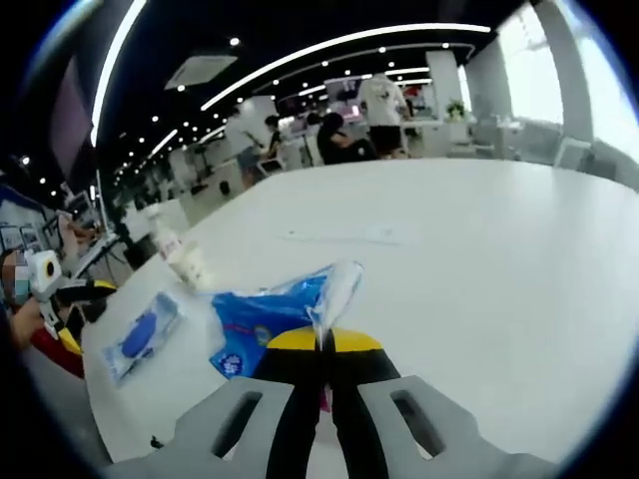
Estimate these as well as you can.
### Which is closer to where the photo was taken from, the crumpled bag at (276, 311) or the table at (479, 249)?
crumpled bag

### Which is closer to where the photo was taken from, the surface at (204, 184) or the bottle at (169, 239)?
bottle at (169, 239)

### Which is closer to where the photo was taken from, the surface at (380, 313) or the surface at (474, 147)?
surface at (380, 313)

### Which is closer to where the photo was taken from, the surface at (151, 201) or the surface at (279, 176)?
surface at (279, 176)

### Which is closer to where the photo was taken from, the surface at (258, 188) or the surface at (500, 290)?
surface at (500, 290)

